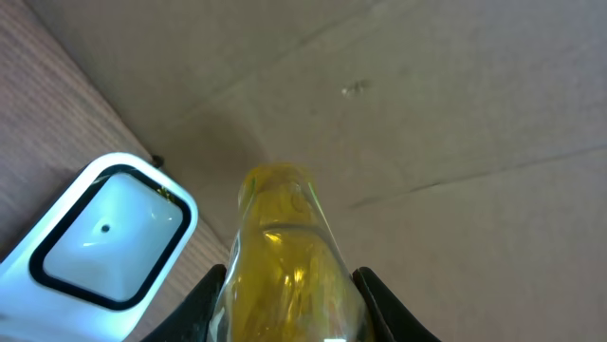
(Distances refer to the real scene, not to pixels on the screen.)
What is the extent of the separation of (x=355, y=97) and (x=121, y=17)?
20.8 cm

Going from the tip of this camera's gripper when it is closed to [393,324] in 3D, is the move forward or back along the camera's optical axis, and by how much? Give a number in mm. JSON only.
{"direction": "back", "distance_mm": 33}

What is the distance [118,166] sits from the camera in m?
0.206

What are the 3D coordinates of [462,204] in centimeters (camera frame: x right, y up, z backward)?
(12.9, -2.8, -24.4)

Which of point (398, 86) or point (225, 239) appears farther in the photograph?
point (225, 239)

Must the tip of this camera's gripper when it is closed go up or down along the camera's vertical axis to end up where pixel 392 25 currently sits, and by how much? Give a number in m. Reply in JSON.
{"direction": "up", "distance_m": 0.125}

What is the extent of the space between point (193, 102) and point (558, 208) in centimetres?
30.2

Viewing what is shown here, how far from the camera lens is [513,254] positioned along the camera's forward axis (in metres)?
0.253

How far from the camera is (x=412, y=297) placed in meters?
0.326

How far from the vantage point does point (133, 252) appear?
21.3 centimetres

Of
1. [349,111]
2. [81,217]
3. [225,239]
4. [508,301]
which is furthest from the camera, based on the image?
[225,239]

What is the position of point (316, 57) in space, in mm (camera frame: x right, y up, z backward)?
(11, 80, -219)

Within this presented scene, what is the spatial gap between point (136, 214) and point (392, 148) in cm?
19.3

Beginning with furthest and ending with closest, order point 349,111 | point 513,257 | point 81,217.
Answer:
point 513,257 → point 349,111 → point 81,217

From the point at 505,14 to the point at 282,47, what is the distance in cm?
13.9

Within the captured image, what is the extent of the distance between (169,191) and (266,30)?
13.9 centimetres

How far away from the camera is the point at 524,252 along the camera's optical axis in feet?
0.815

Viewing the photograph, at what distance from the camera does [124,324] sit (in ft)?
0.685

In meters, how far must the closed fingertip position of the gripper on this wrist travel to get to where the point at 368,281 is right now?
0.023

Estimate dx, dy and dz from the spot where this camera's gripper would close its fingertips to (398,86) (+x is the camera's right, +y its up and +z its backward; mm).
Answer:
(67, 91, -116)

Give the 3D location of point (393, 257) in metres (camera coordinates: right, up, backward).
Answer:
(0.091, -0.087, -0.303)

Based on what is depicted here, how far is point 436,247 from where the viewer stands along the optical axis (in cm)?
27.6

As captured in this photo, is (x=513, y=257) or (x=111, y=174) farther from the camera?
(x=513, y=257)

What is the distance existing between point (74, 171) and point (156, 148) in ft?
0.265

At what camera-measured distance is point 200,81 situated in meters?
0.265

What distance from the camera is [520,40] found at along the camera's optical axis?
0.567 ft
